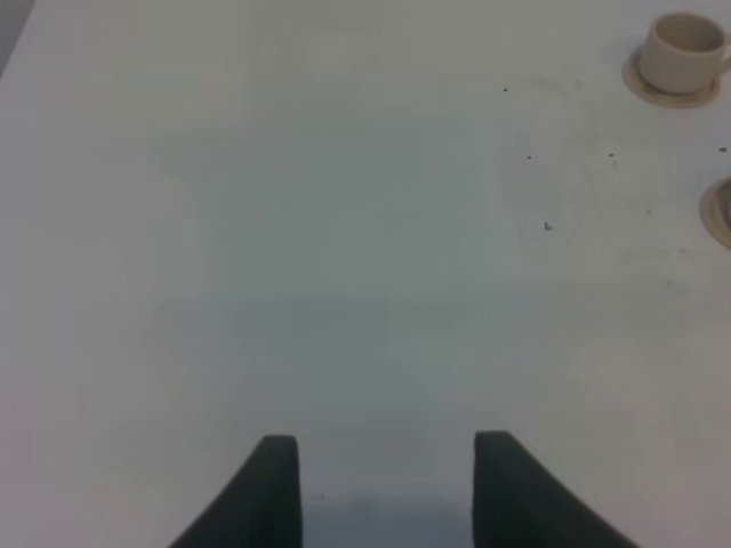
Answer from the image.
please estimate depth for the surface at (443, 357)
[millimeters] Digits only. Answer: 351
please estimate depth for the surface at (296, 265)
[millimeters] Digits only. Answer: 383
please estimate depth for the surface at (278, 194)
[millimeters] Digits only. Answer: 412
